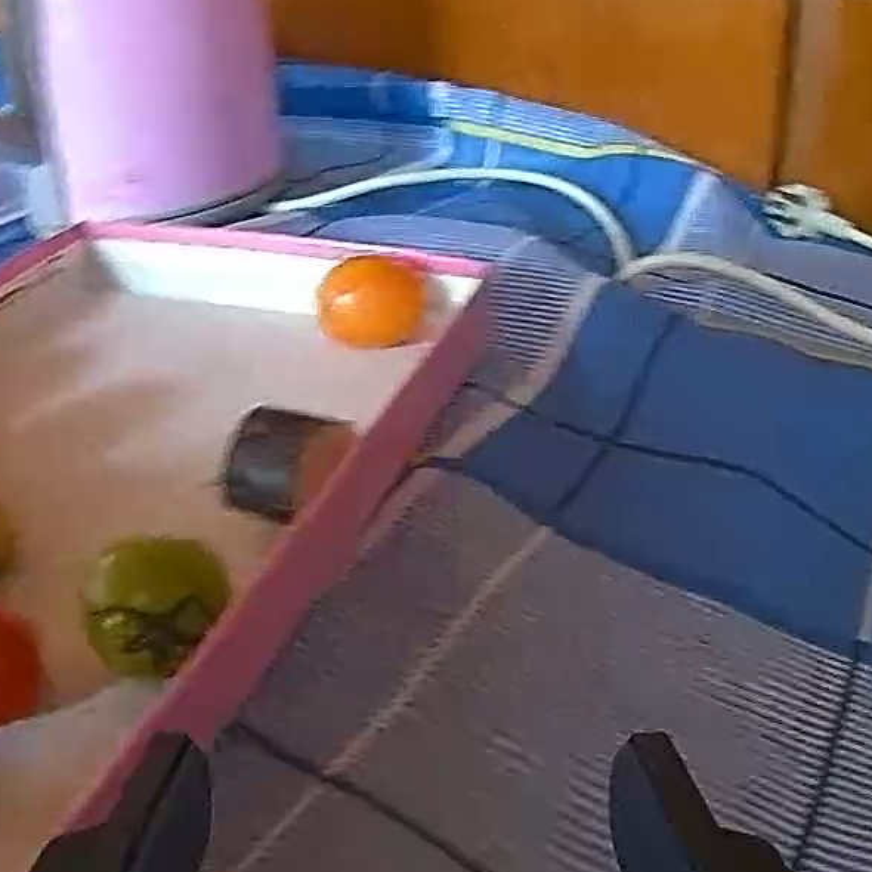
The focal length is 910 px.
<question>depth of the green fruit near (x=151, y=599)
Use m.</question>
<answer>Around 0.180 meters</answer>
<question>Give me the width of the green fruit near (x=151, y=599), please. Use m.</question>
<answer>Around 0.030 meters</answer>
